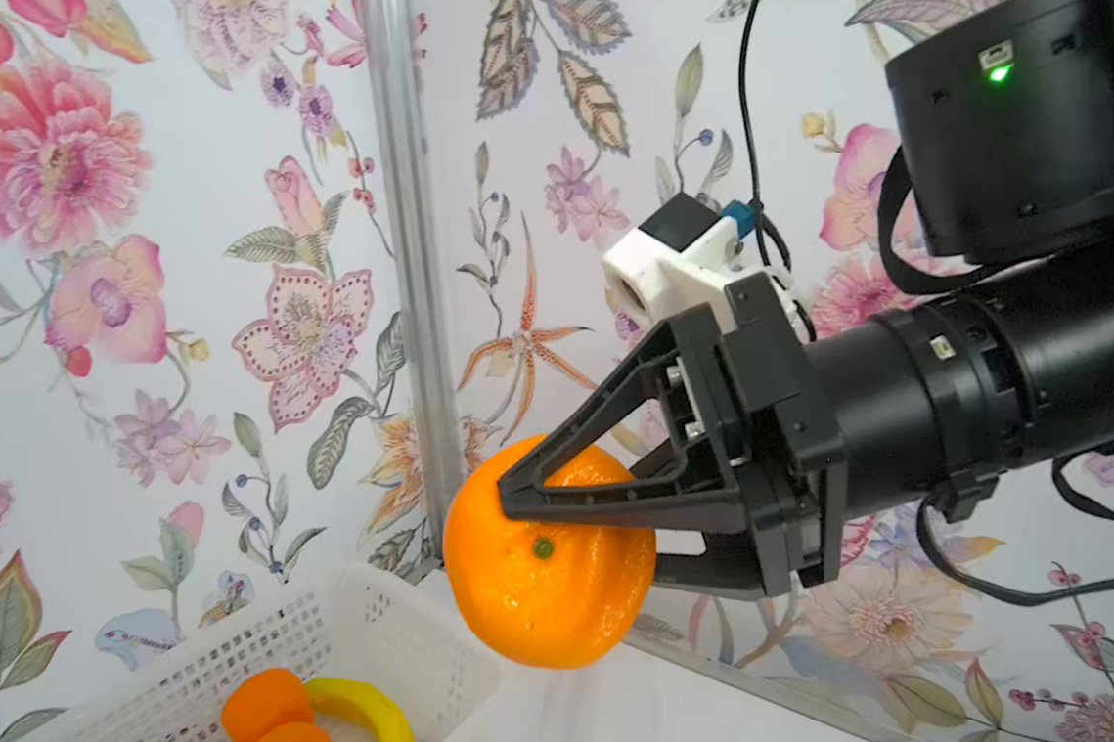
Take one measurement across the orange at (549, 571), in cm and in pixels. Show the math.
Real size: about 7.1 cm
Opposite edges: (458, 493), (625, 635)
Apparent size = sqrt((625 - 458)^2 + (635 - 493)^2) = 219 px
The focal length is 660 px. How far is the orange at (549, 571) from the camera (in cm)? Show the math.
Depth = focal length * real size / apparent size = 660 * 7.1 / 219 = 21.4 cm
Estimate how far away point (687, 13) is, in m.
0.527
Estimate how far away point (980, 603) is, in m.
0.559
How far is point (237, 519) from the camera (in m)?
0.646
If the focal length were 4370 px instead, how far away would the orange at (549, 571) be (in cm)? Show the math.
Depth = focal length * real size / apparent size = 4370 * 7.1 / 219 = 141.7 cm
